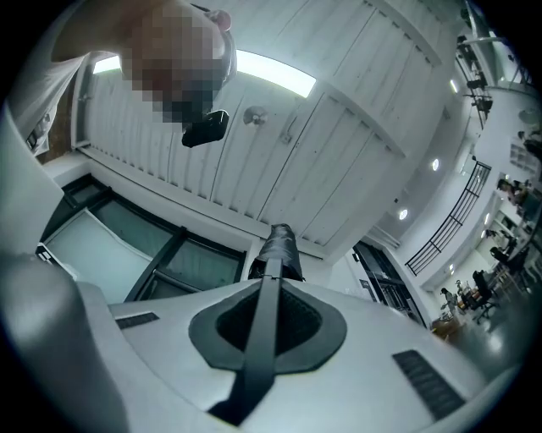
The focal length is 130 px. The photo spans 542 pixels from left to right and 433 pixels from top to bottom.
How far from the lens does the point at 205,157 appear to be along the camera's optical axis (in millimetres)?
1378

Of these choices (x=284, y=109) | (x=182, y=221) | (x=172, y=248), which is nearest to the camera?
(x=284, y=109)

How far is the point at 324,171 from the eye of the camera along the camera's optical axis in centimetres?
142.5

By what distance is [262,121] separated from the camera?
874mm

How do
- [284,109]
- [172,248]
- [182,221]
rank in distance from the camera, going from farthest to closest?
[182,221]
[172,248]
[284,109]

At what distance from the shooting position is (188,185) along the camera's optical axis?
158.1cm

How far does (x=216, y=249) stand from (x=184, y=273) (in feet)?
1.77

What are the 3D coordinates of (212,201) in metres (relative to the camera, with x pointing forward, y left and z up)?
(1.706, 0.847, 0.198)

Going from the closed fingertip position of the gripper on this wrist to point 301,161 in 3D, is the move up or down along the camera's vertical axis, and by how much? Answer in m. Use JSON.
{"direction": "up", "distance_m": 0.681}

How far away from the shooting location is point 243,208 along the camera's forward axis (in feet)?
5.75

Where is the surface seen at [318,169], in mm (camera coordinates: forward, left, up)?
(1422, -547, 550)

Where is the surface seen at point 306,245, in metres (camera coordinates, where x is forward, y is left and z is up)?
(1.946, -0.552, -0.475)

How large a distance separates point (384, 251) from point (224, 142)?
6.80 meters

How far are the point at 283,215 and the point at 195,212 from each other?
1199 mm

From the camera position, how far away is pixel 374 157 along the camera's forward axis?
1.27m

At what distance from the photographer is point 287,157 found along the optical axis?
1.37 meters

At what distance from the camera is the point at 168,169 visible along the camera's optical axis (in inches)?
57.04

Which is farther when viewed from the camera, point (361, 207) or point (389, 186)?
point (361, 207)

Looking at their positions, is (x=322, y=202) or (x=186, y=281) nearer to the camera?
(x=186, y=281)

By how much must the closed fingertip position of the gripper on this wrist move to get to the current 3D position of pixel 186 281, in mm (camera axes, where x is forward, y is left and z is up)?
(1000, 886, -636)

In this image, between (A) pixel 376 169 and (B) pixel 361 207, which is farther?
(B) pixel 361 207

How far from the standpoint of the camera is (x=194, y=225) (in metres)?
1.57

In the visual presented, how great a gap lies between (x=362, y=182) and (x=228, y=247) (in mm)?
2061

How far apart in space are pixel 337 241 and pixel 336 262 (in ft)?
1.76

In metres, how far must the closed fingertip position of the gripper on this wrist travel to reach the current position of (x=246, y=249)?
1.72

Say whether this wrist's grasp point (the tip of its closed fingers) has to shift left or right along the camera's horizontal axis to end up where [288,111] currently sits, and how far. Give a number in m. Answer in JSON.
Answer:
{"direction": "right", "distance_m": 0.176}

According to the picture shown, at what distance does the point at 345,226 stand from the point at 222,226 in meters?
1.78
